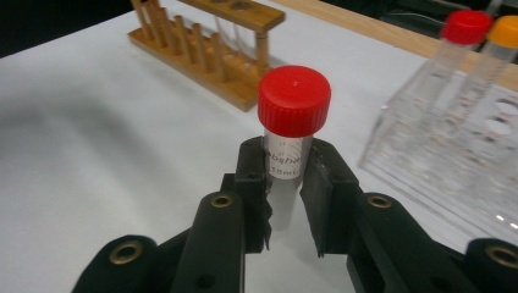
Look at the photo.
The red cap at (293, 87) width?
2.0 cm

Please report the distance between the lens and the wooden rack.
31.5 cm

